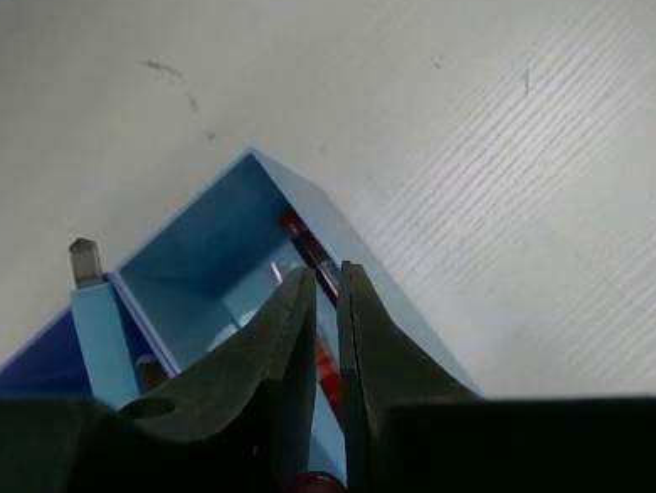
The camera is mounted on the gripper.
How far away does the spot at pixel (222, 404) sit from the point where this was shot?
About 7.7 cm.
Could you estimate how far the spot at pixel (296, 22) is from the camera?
About 32.2 cm.
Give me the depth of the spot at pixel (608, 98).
Depth: 27.3 cm.
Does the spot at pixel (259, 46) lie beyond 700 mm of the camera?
No.
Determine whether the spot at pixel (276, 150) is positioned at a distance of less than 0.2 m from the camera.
No.
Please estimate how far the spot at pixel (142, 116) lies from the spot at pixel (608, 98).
Roughly 22.7 cm.
